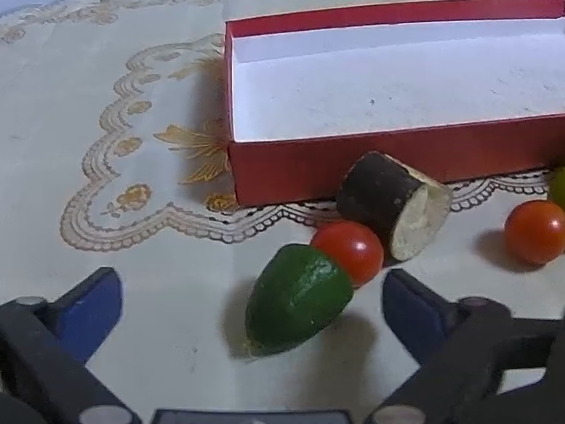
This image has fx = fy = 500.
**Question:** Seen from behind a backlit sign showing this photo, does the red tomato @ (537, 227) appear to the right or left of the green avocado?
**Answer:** left

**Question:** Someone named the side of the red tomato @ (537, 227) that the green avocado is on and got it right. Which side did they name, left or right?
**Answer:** left

